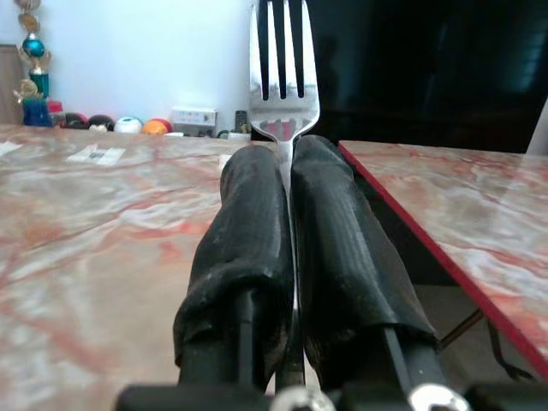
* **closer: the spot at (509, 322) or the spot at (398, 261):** the spot at (398, 261)
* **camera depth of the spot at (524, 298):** 38.4 centimetres
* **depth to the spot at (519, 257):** 47.0 centimetres
